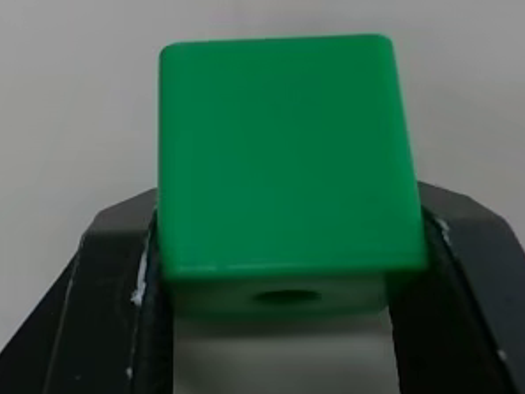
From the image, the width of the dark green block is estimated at three centimetres.
